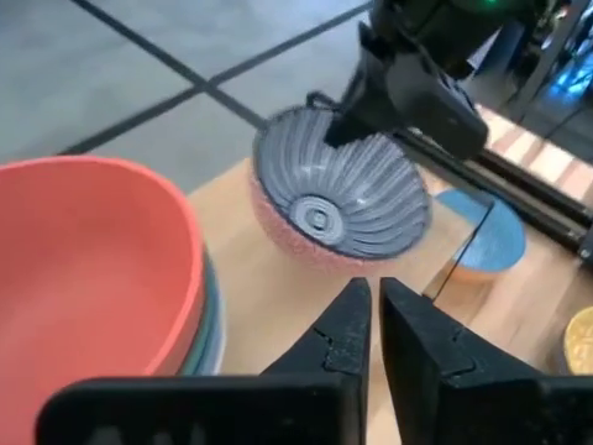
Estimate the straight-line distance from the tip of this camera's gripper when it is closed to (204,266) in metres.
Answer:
0.084

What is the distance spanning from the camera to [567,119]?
1985mm

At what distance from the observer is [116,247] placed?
0.223 metres

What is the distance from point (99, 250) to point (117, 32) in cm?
257.2

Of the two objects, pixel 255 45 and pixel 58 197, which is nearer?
pixel 58 197

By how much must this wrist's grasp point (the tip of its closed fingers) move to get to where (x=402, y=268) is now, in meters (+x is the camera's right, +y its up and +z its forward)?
(0.063, -0.017, 0.203)

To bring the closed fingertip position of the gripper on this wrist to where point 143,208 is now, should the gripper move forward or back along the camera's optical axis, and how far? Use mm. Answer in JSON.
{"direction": "forward", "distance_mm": 97}

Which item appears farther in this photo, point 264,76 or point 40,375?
point 264,76

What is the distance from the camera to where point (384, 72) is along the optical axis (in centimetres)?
22.8

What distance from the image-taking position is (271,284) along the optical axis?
30.3 cm

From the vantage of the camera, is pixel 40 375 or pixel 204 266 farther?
pixel 40 375

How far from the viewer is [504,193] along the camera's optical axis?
1.814 ft

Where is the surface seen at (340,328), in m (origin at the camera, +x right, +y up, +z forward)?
(0.008, -0.019, 0.073)

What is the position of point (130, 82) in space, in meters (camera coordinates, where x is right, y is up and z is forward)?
(-0.819, 0.697, 2.077)

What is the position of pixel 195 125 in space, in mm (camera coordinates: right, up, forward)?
(-456, 445, 1897)

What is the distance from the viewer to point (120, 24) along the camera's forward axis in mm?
2454

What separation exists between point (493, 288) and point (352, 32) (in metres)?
2.436

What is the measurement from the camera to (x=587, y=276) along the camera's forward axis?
483 mm

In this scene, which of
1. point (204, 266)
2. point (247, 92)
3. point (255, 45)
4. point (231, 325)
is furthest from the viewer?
point (255, 45)

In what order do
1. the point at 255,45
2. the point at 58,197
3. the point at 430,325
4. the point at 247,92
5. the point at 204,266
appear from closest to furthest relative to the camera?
the point at 430,325, the point at 204,266, the point at 58,197, the point at 247,92, the point at 255,45

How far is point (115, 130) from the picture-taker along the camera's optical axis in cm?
185.0

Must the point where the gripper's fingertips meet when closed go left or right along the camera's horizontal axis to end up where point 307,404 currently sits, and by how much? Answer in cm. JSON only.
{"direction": "left", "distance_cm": 2.0}

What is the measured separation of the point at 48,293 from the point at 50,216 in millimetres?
42

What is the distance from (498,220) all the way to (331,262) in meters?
0.327

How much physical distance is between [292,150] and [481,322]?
32.4cm

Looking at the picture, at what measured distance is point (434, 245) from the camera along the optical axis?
1.067 feet

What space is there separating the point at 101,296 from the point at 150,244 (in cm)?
4.4
